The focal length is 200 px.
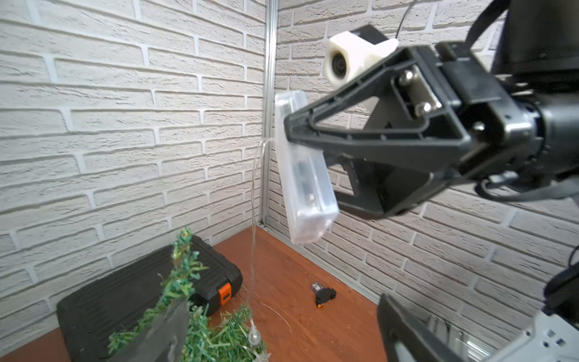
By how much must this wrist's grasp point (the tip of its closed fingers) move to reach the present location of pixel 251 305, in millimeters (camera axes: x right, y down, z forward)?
(-98, 278, 505)

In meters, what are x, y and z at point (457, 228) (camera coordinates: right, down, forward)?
(0.440, 0.100, 0.517)

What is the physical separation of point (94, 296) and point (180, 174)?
356mm

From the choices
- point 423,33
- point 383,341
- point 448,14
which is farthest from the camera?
point 423,33

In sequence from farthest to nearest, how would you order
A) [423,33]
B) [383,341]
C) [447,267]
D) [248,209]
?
[248,209] > [447,267] > [423,33] > [383,341]

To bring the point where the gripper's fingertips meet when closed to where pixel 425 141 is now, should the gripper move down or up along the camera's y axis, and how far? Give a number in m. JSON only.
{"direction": "up", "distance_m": 0.072}

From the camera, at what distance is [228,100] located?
27.51 inches

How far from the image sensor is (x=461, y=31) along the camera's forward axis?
0.427m

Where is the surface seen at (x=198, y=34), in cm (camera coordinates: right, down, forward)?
(-24.2, -40.0, 57.1)

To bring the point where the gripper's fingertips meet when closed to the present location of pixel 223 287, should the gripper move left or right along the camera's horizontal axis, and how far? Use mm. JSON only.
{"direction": "left", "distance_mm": 171}

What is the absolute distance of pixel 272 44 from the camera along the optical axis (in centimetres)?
74.0

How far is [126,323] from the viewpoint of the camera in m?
0.458

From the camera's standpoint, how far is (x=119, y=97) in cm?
48.9

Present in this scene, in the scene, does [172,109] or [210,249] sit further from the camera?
[210,249]

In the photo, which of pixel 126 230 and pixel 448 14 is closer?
pixel 448 14

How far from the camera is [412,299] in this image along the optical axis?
63.5cm

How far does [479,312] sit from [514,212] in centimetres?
26.8

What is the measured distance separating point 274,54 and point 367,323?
2.908 ft

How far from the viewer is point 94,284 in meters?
0.536

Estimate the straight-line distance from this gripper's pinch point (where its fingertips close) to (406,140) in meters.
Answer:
0.098

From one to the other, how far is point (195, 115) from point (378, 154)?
644 millimetres

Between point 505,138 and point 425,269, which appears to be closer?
point 505,138

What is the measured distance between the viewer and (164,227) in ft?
2.189

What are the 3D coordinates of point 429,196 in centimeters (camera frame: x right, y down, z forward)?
(9.9, 0.6, 13.9)

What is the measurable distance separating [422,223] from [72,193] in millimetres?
896

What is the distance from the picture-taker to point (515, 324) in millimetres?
485

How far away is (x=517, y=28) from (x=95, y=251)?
0.823 m
